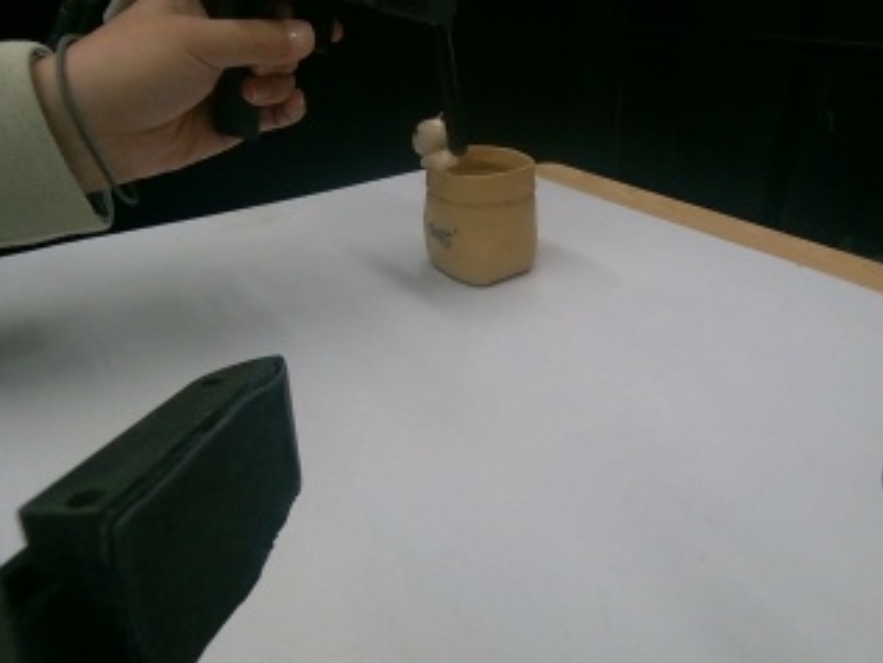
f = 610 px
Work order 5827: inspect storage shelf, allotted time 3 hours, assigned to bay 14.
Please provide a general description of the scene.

A tan pot with a small pale figure on its rim stands on a white surface that has a wooden edge, against a dark background. A hand holds a dark device whose thin tip reaches down to the rim of the pot. A dark gripper jaw occupies the lower left foreground.

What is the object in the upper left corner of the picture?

It is a person's hand gripping a dark handle, with a light-coloured sleeve at the wrist.

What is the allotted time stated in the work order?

3 hours

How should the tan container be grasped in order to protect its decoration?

Gently by its body, avoiding the rim figure.

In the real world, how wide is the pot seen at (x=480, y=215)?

7.3 centimeters

